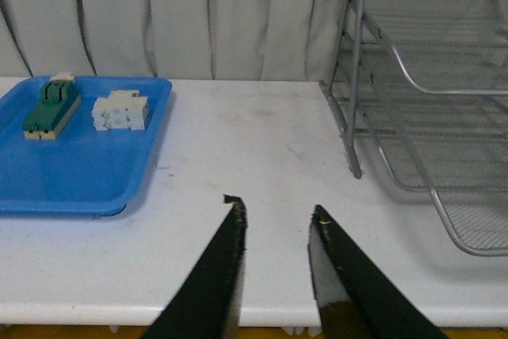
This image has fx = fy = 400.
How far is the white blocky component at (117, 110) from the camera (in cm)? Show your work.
True size ≈ 8.2 cm
Opposite edges: (92, 110), (147, 110)
Apparent size = 147 - 92 = 55 px
Distance = focal length × true size / apparent size = 400 × 8.2 / 55 = 59.6 cm
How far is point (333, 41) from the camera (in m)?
0.717
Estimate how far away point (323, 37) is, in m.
0.714
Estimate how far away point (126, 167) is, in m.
0.540
